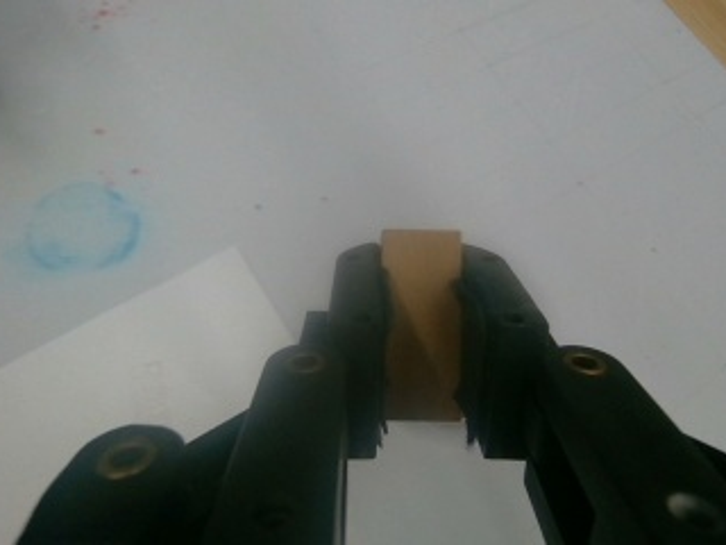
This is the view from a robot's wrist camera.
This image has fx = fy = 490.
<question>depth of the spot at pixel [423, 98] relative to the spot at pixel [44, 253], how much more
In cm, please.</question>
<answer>5.6</answer>
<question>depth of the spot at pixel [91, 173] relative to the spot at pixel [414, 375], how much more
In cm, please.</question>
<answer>14.8</answer>
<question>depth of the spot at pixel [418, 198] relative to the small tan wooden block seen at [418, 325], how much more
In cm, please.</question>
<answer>16.5</answer>
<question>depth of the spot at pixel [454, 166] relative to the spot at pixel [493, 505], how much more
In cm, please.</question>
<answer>5.6</answer>
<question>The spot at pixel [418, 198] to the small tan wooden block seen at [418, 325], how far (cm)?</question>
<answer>17.3</answer>
